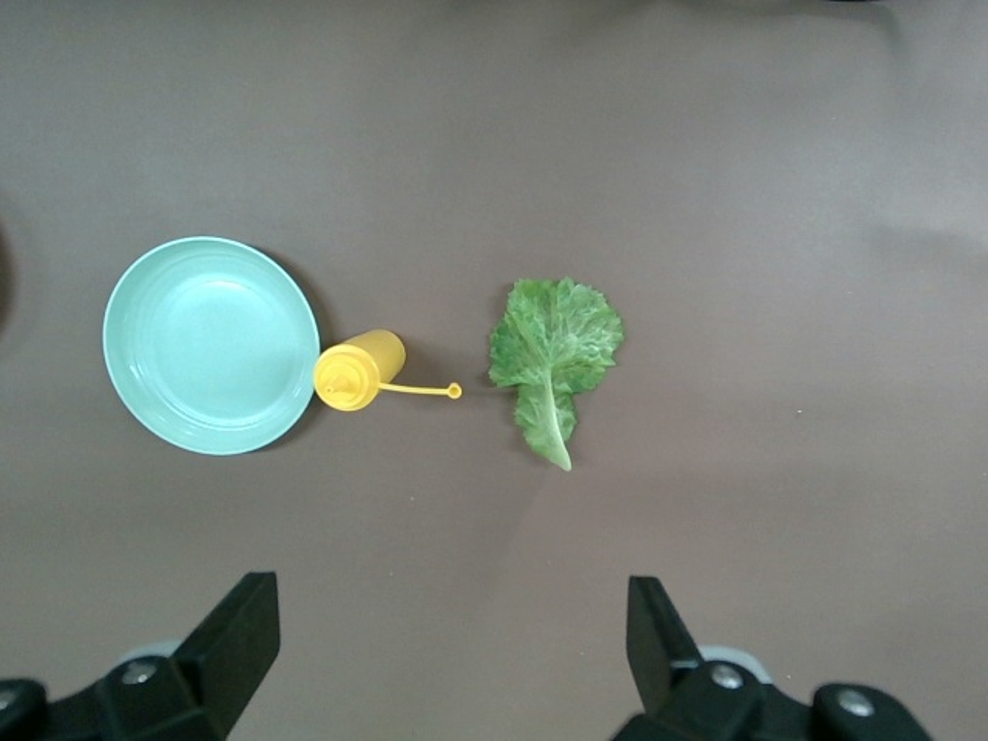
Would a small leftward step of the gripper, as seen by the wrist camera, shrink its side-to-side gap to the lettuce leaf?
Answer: No.
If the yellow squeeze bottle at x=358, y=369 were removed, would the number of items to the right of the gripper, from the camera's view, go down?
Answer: No.
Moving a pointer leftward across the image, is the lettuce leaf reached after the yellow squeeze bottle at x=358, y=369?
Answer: No.
